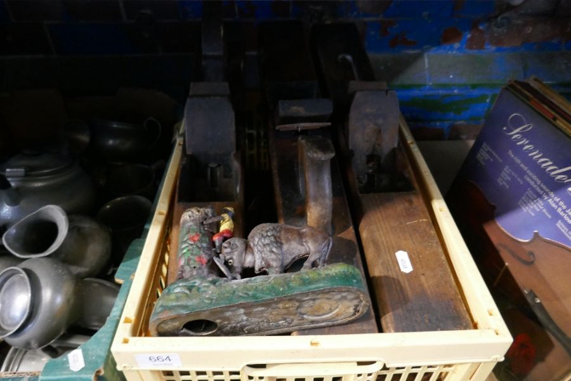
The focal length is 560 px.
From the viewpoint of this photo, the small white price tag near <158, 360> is 46.3 centimetres away.
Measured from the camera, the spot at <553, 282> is 63.7 centimetres away.
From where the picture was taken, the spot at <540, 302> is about 65.6 centimetres away.
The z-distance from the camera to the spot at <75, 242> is 64.8 centimetres.
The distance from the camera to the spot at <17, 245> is 62.1 centimetres.
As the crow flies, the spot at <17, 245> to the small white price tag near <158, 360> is 26.2 centimetres.
